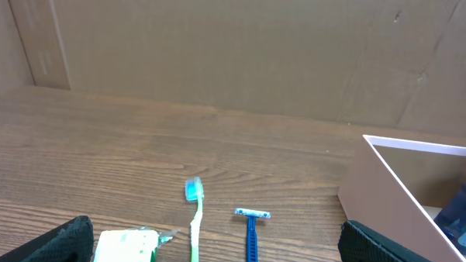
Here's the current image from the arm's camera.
1. Does the blue razor lie closer than 6 inches to the tips of the claw? (yes/no)
No
2. Is the gap between the fingertips and the green toothbrush smaller than 20 inches? (yes/no)
Yes
